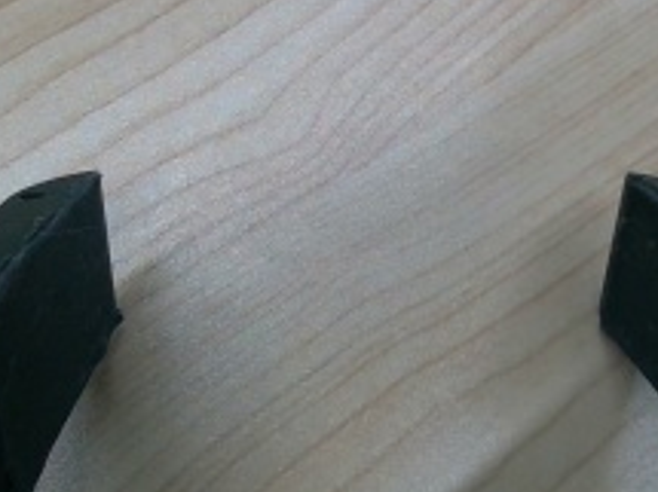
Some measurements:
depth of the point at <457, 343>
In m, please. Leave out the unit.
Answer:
0.103
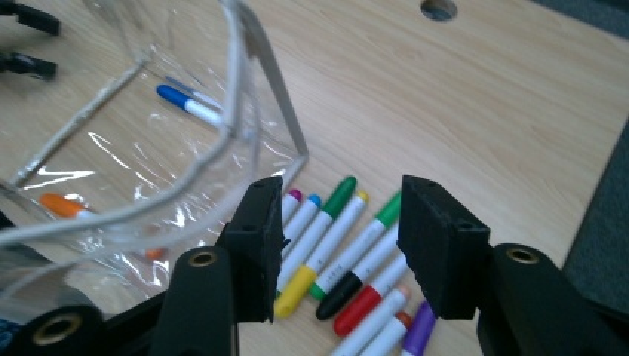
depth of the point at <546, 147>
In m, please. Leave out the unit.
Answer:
0.340
